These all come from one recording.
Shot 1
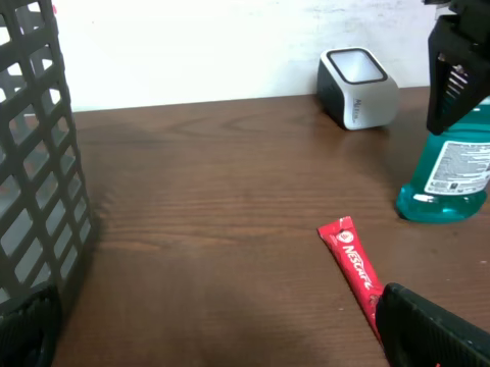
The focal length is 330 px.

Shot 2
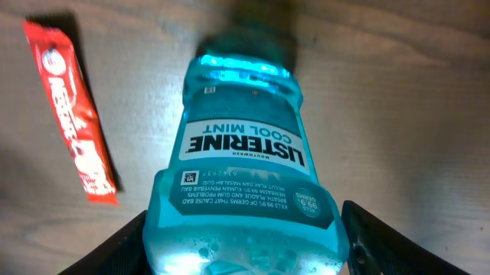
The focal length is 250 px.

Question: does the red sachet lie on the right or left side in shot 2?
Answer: left

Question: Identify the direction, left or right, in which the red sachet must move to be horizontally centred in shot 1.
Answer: left

